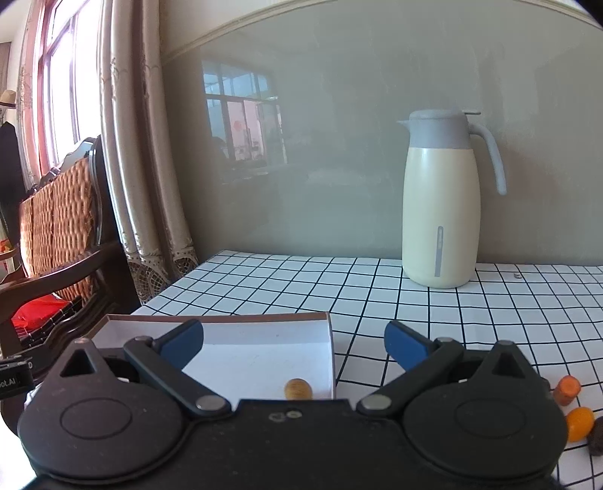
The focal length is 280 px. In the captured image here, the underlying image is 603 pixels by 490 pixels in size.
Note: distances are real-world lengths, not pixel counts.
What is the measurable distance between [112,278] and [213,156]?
44.2cm

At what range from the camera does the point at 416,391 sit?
6.0 centimetres

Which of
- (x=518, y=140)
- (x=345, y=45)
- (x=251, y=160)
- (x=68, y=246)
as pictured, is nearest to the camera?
(x=518, y=140)

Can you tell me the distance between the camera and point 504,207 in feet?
1.332

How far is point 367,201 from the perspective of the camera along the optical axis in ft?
1.688

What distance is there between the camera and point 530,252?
40.7 cm

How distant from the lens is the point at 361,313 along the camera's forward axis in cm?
37.6

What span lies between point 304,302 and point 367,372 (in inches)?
6.68

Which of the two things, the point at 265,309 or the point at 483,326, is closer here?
the point at 483,326

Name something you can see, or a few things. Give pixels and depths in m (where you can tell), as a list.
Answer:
- cream jug (439, 211): 0.355 m
- dark fruit (597, 439)
- box (264, 320): 0.322 m
- orange fruit (579, 424)
- tan fruit (298, 389): 0.233 m

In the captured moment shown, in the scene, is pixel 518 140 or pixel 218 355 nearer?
pixel 218 355

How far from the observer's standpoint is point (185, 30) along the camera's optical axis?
508mm

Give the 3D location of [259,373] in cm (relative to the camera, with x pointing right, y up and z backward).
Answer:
(-4.0, -12.9, -28.9)

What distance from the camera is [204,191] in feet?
2.147

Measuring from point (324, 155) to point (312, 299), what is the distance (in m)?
0.274

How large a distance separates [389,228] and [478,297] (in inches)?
8.64

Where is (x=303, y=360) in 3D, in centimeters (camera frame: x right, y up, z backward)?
(0.9, -11.6, -30.1)

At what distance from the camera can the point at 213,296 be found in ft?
1.544
